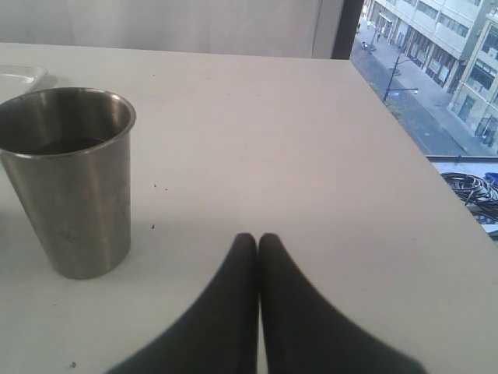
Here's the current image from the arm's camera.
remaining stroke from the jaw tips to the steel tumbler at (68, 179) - 120 mm
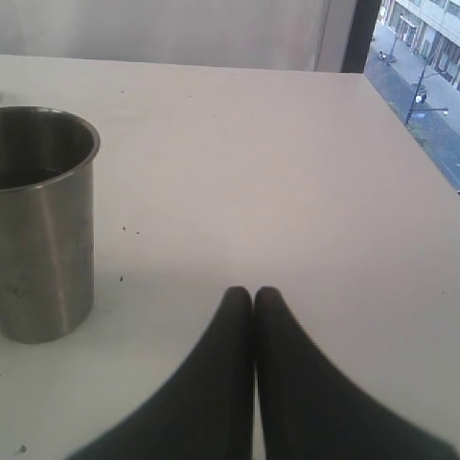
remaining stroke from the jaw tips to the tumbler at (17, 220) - 120 mm
